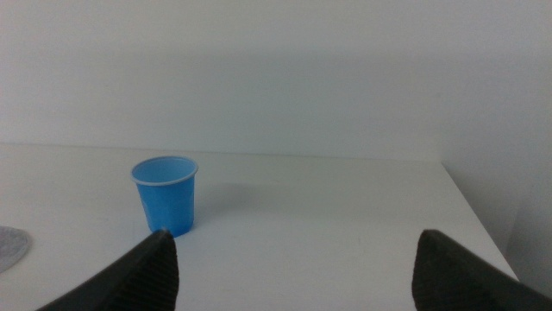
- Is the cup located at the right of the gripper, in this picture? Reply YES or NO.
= NO
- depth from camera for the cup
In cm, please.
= 41.3
